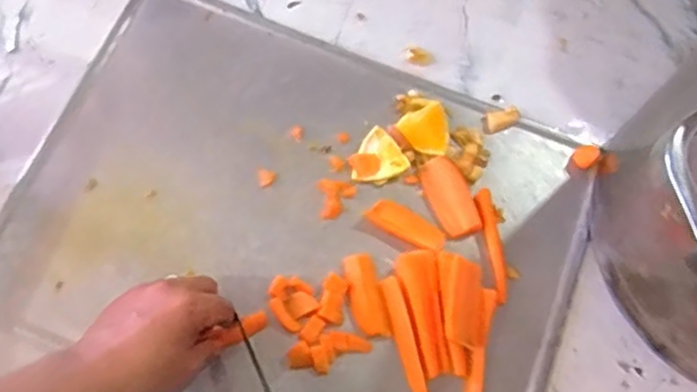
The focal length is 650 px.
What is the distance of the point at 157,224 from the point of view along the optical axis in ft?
1.77

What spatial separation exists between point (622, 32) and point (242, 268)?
399mm

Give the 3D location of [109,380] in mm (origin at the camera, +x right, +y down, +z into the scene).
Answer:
(-144, 112, 392)

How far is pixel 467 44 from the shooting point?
1.941 feet

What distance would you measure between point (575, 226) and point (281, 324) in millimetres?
257

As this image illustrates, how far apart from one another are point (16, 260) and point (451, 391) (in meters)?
0.36

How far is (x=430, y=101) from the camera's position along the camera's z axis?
56.5 centimetres

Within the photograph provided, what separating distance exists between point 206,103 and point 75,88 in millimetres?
115

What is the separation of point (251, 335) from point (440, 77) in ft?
0.92

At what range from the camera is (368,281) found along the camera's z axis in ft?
1.68

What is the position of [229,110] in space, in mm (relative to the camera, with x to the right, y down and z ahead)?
(-105, -75, 572)

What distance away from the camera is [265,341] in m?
0.50

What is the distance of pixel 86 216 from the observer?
53.3cm

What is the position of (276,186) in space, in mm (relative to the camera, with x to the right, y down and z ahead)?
(-61, -8, 553)

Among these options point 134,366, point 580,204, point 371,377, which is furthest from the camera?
point 580,204

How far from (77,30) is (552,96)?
43.4 centimetres

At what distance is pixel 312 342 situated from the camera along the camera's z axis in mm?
498

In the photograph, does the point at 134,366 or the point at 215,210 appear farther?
the point at 215,210

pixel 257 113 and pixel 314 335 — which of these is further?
pixel 257 113

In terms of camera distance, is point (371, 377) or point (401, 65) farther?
point (401, 65)

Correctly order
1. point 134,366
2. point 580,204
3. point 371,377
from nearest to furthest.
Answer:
point 134,366, point 371,377, point 580,204

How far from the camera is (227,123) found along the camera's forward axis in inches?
22.45

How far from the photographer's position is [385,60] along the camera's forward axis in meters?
0.59
